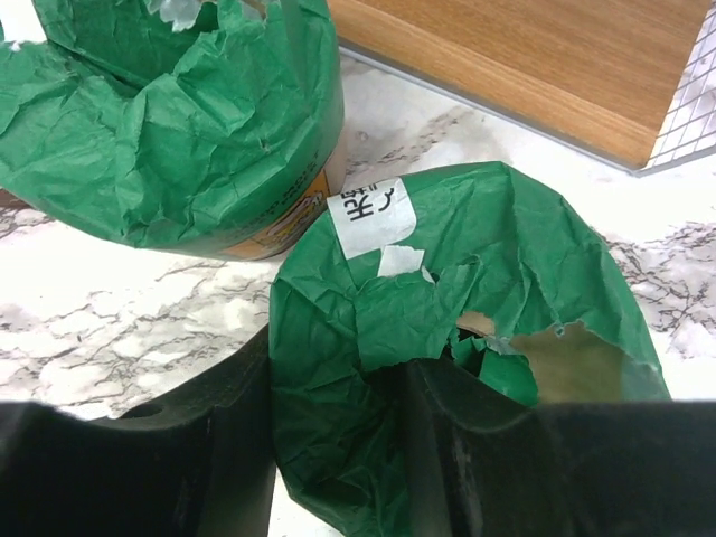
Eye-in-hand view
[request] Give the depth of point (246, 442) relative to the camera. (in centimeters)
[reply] About 8.3 centimeters.
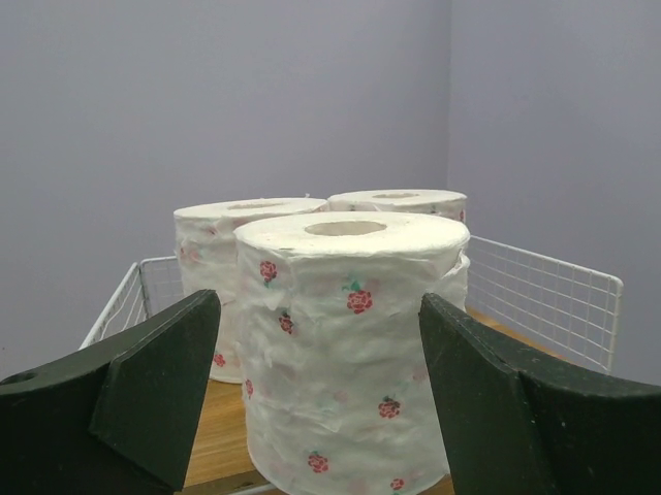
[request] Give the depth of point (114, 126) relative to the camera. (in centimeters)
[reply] About 48.5 centimeters.
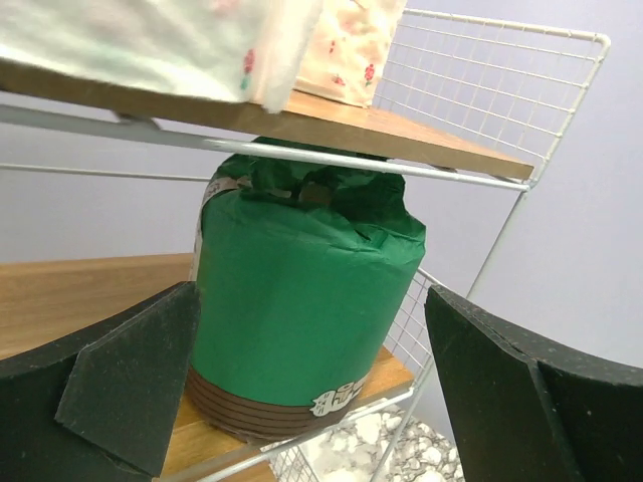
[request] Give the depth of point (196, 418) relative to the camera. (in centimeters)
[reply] About 20.0 centimeters.
